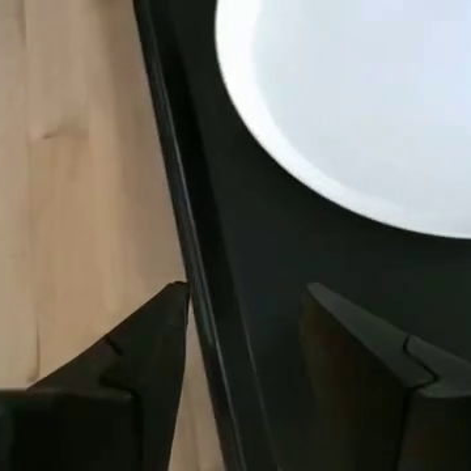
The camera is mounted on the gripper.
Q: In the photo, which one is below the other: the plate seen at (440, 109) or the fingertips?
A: The fingertips
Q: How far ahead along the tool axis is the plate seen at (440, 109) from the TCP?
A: 15.0 centimeters
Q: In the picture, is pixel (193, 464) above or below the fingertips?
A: Below
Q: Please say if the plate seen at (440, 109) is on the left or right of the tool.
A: Right
